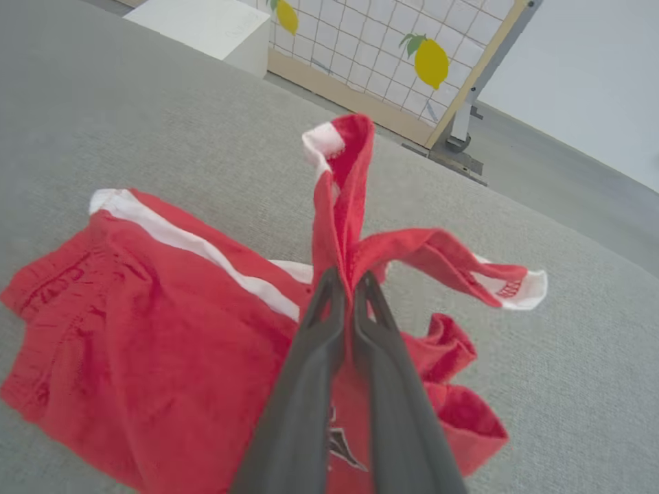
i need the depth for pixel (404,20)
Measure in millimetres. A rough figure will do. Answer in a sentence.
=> The picture puts pixel (404,20) at a depth of 661 mm.
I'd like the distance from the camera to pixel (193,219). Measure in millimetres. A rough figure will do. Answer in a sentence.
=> As far as I can tell, pixel (193,219) is 212 mm from the camera.
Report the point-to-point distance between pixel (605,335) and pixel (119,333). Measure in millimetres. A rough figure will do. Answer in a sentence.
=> The segment joining pixel (605,335) and pixel (119,333) has a length of 378 mm.
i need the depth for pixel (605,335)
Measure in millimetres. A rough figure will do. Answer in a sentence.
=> The distance between the lens and pixel (605,335) is 298 mm.
